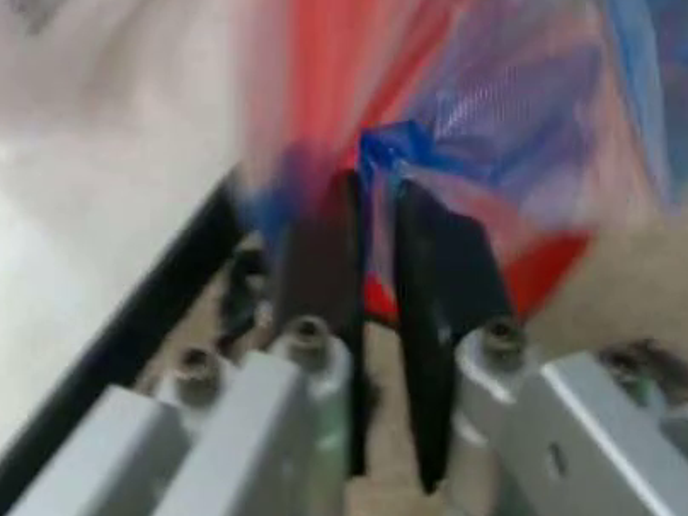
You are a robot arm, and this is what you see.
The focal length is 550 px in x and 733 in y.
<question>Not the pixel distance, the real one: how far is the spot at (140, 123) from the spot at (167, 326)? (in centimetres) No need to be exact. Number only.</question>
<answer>13</answer>
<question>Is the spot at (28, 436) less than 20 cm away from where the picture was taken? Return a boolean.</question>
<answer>false</answer>
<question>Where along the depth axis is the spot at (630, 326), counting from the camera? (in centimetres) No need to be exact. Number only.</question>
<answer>37</answer>
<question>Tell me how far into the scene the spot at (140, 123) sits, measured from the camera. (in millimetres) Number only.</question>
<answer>408</answer>
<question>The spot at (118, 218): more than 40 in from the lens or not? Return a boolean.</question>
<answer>false</answer>
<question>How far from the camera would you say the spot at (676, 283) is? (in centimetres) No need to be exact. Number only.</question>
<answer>37</answer>
